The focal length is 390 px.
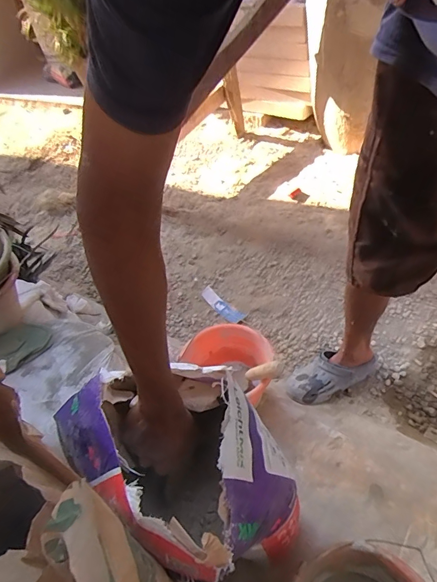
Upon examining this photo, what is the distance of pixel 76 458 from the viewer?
492 mm

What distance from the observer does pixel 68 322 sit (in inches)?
39.14

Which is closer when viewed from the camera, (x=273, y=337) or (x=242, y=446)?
(x=242, y=446)

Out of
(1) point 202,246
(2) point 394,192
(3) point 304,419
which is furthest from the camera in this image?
(1) point 202,246

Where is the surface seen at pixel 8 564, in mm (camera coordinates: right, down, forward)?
(-192, 250, 348)

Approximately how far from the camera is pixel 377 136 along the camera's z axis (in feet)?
1.827

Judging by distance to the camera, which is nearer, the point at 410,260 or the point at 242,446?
the point at 242,446

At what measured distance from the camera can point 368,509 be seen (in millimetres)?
823

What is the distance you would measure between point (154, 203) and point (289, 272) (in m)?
1.197

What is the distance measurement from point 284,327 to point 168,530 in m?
1.029

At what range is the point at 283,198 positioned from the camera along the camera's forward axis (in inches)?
76.57

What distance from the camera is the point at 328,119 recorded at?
2.046m

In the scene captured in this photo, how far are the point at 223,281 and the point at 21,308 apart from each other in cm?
76.3

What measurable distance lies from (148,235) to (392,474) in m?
0.839

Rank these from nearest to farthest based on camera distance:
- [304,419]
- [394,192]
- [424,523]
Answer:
[394,192] < [424,523] < [304,419]

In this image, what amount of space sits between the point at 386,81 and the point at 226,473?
534 millimetres

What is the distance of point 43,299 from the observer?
1153 millimetres

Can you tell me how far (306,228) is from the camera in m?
1.711

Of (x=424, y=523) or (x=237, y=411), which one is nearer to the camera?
(x=237, y=411)

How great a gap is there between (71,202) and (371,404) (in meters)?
2.035

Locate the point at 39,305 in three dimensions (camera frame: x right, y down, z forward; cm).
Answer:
(-51.3, 4.2, 112.1)

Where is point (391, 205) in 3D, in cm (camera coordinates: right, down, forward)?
(26.5, -13.0, 59.8)

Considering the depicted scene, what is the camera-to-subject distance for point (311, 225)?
1723 millimetres
